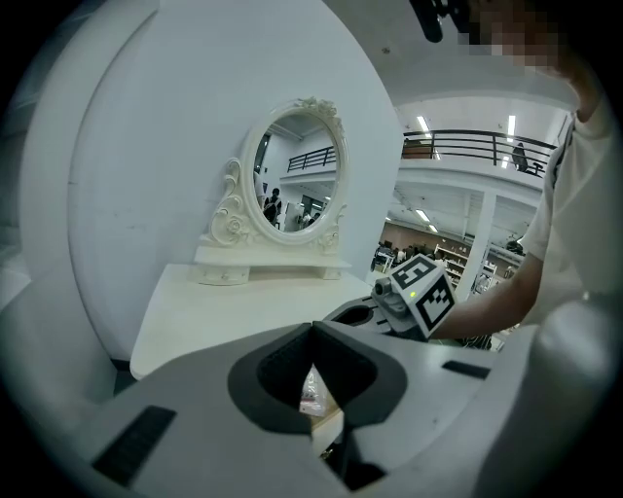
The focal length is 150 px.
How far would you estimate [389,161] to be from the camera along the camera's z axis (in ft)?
3.226

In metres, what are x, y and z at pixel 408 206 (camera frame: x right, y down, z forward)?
(2.957, -1.278, 3.821)

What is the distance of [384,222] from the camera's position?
1161 millimetres

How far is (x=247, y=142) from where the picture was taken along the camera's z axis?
17.49 inches

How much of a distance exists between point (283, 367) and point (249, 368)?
0.087ft

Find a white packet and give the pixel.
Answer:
[312, 395]

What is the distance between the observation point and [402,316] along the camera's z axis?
0.507ft

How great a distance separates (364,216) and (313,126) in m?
0.635

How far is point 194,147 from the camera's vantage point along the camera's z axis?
385 millimetres

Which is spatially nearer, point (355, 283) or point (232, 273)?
point (232, 273)

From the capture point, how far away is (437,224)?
12.967ft

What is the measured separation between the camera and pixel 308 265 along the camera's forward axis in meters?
0.650

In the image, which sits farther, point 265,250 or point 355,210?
point 355,210

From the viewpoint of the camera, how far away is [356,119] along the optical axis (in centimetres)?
67.8

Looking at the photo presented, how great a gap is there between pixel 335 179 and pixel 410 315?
77.5 cm

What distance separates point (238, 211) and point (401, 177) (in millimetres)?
3438

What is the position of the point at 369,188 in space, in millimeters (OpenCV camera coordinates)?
(408, -415, 914)

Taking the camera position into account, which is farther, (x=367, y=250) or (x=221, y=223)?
(x=367, y=250)
